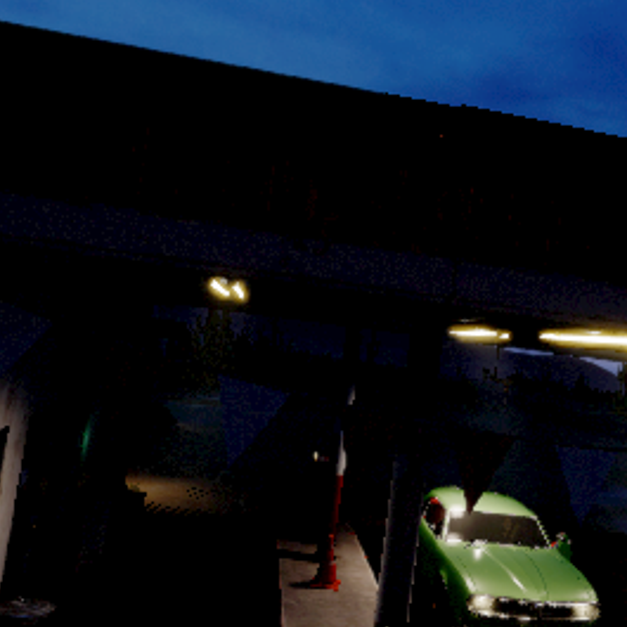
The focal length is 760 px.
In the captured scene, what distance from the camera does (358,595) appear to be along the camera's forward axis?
434 inches

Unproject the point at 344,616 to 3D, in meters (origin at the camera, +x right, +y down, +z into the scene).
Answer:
(0.46, 3.94, 10.16)

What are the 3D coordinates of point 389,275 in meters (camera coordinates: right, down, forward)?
(0.32, -0.15, 3.03)

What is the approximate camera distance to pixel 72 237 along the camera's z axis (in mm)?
2960

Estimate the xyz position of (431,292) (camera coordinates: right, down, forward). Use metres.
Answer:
(0.49, -0.09, 3.04)

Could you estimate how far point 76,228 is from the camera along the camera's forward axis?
296 cm

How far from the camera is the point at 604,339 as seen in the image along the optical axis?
285 inches

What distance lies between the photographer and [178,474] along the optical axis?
762 inches

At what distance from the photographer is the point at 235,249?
2995 mm

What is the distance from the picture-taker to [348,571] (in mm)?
12072

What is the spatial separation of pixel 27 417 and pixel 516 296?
6.71m

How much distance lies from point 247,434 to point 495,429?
3982 centimetres

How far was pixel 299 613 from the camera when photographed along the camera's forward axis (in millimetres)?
10119

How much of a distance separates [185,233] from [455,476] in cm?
2137

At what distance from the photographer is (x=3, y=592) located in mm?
9084
